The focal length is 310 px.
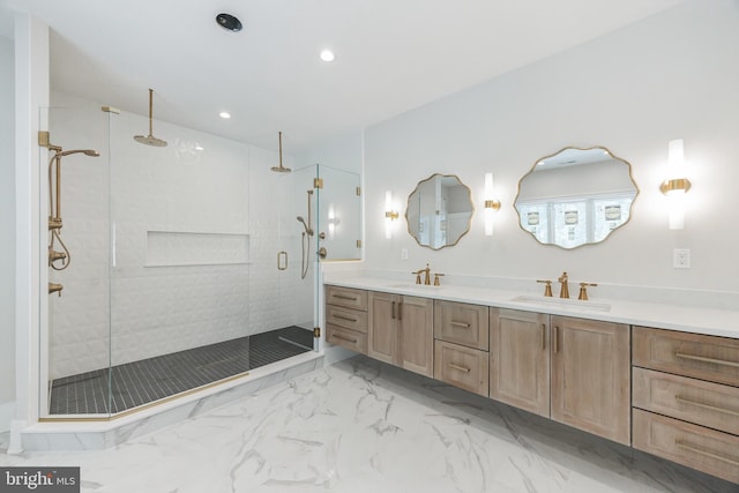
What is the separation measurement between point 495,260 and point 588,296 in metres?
0.68

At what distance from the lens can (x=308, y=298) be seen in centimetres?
333

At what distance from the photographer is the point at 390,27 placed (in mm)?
1919

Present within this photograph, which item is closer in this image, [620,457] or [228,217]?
[620,457]

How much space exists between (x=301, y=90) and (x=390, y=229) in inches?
62.1

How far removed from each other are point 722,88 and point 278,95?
3.00m

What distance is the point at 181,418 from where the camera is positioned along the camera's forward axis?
7.12 feet

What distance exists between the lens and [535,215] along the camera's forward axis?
2.35 meters

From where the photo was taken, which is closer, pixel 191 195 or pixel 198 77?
pixel 198 77

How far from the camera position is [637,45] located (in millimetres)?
1916

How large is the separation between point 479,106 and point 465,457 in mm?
2604

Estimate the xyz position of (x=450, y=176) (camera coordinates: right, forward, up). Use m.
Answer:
(0.76, 2.86, 0.65)

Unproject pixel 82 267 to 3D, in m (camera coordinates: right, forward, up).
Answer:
(-2.33, 2.49, -0.17)

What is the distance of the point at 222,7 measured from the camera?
1.75 meters

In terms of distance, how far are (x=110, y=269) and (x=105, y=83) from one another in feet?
5.07

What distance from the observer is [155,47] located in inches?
82.6

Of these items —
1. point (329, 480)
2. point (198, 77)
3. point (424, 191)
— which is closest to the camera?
point (329, 480)

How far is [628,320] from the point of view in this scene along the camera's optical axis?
148 centimetres

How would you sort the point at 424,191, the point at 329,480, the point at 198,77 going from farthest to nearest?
the point at 424,191, the point at 198,77, the point at 329,480

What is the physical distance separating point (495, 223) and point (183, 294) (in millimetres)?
3158

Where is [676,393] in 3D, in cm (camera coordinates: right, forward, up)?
(138, 138, -66)

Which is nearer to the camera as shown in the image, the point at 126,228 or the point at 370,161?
the point at 126,228

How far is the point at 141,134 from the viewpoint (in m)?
2.88
